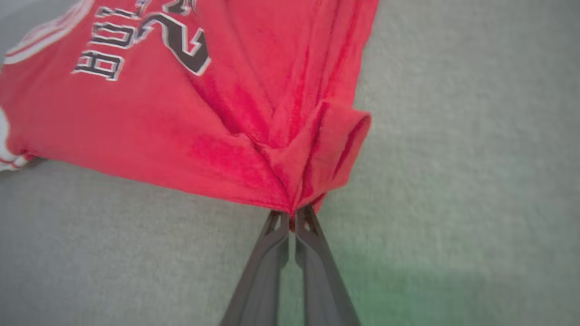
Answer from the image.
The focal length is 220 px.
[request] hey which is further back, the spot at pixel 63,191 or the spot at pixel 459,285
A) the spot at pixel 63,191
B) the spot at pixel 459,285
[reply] A
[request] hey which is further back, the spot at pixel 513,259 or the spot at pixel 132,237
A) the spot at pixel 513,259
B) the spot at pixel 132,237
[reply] B
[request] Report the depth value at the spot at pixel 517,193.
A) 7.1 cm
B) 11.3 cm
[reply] B
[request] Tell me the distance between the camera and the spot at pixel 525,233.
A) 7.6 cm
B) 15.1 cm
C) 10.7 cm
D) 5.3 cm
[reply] C
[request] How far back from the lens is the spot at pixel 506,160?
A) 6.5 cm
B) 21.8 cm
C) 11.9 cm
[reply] C
